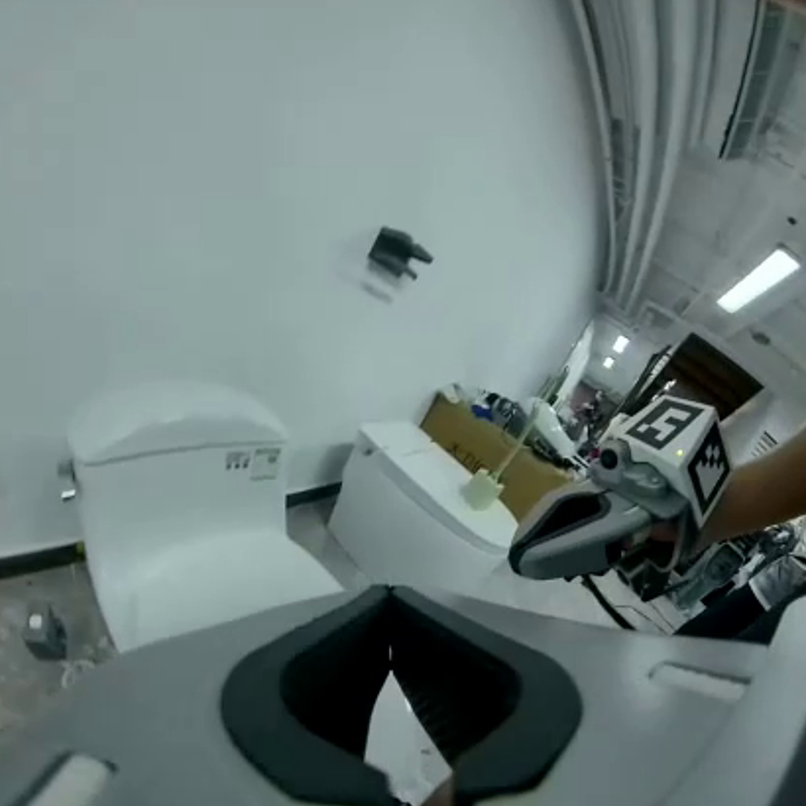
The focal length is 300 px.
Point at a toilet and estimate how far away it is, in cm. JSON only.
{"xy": [403, 523], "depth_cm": 100.8}
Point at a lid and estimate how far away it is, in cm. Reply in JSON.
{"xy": [150, 417], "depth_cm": 36.7}
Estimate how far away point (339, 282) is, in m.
0.794
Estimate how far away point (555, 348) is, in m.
3.268
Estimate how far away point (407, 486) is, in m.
0.977
